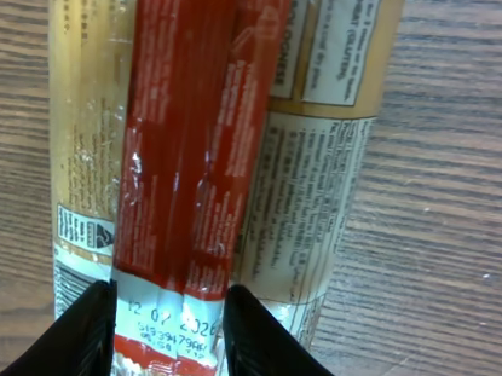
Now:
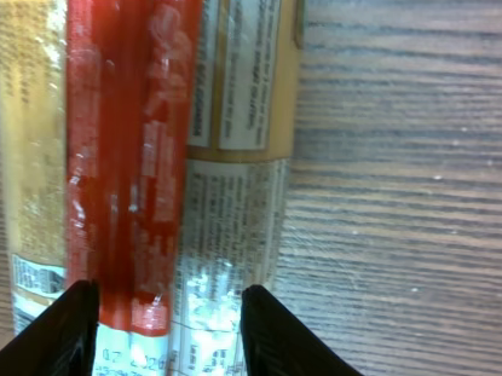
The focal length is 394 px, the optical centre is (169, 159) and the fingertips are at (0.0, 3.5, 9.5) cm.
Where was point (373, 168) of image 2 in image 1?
[459, 139]
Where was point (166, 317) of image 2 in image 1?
[223, 281]
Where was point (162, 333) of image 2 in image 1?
[218, 297]
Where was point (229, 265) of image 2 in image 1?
[296, 231]
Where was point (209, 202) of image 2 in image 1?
[284, 160]
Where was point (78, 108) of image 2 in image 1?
[149, 42]
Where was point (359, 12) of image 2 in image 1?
out of view
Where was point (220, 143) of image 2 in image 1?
[305, 94]
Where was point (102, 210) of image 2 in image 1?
[164, 161]
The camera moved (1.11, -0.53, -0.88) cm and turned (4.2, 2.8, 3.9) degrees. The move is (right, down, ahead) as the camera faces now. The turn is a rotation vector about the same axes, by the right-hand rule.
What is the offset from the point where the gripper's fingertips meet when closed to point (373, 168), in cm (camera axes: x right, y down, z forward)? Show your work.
In image 1: (459, 139)
Lens distortion: small
With the camera's turn undone = (459, 139) rotated by (-4.2, -2.8, -3.9) degrees = (429, 150)
Parallax in x = 429 - 373 = 56 px
Pixels from centre = 429 - 169 = 260 px
Depth = (focal length · move right - pixels from centre · move ahead) / parallax = (394 · 1.11 - 260 · (-0.88)) / 56 = (437.34 - (-228.8)) / 56 = 666.14 / 56 = 11.9 cm
Right of the camera = (x - centre x) · depth / focal length = (373 - 169) · 11.9 / 394 = 6.2 cm
Down from the camera = (y - centre y) · depth / focal length = (168 - 159) · 11.9 / 394 = 0.3 cm
Offset = (right, down, depth) - fingertips = (6.2, 0.3, 11.9) - (0.0, 3.5, 9.5) = (6.2, -3.2, 2.4) cm
Between the fingers? no
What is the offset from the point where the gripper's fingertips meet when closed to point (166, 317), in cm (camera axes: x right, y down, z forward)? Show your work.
In image 1: (223, 281)
Lens distortion: small
With the camera's turn undone = (223, 281) rotated by (-4.2, -2.8, -3.9) degrees = (214, 309)
Parallax in x = 214 - 166 = 48 px
Pixels from centre = 214 - 169 = 45 px
Depth = (focal length · move right - pixels from centre · move ahead) / parallax = (394 · 1.11 - 45 · (-0.88)) / 48 = (437.34 - (-39.6)) / 48 = 476.94 / 48 = 9.9 cm
Right of the camera = (x - centre x) · depth / focal length = (166 - 169) · 9.9 / 394 = -0.1 cm
Down from the camera = (y - centre y) · depth / focal length = (317 - 159) · 9.9 / 394 = 4.0 cm
Offset = (right, down, depth) - fingertips = (-0.1, 4.0, 9.9) - (0.0, 3.5, 9.5) = (-0.1, 0.5, 0.4) cm
Between the fingers? yes
